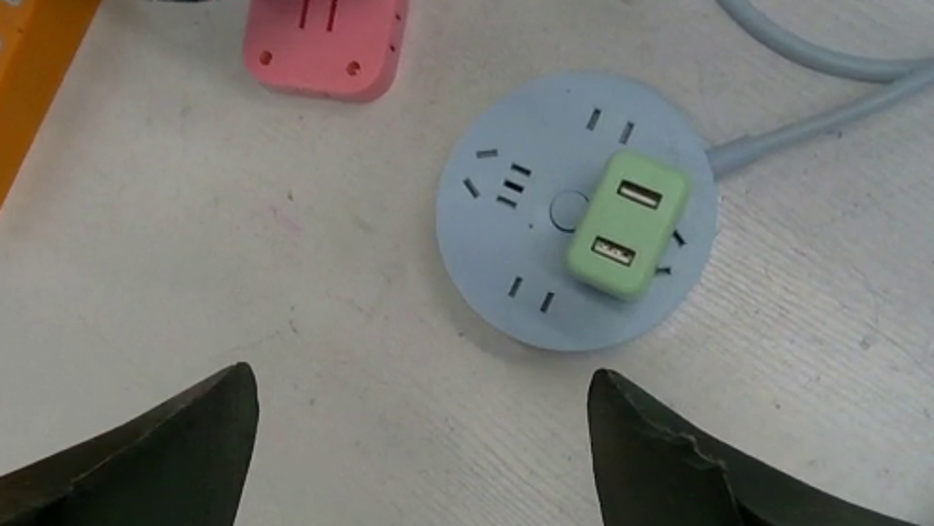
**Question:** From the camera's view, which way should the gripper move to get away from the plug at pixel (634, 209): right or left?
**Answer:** left

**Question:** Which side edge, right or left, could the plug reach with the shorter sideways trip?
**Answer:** right

